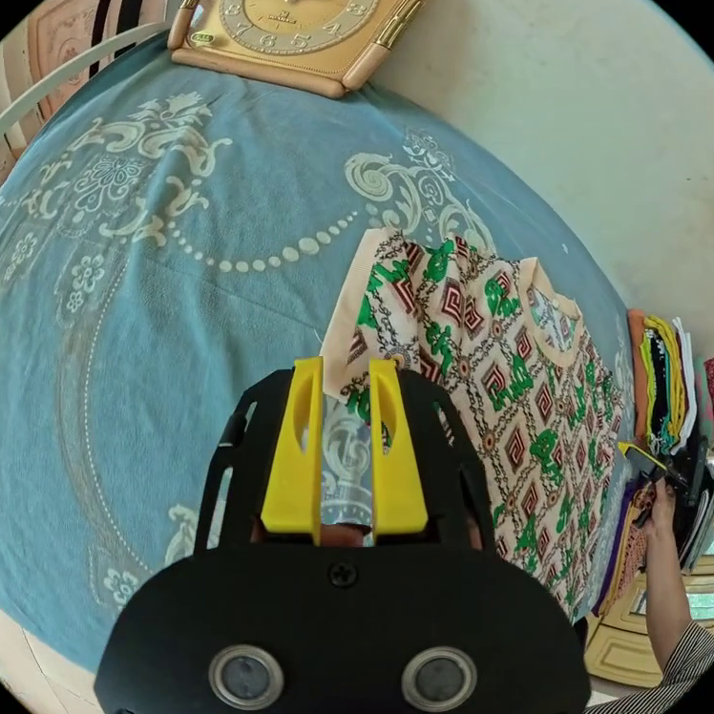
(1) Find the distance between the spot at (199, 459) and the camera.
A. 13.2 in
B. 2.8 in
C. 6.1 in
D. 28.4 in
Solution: C.
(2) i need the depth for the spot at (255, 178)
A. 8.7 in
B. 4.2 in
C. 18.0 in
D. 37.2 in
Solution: A.
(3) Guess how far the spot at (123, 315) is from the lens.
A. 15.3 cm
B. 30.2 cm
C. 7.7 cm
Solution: A.
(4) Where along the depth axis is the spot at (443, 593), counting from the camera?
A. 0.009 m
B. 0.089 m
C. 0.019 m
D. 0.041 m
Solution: D.
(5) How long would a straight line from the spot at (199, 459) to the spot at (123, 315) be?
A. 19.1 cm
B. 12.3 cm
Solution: B.
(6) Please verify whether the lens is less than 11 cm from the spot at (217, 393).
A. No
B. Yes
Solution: A.
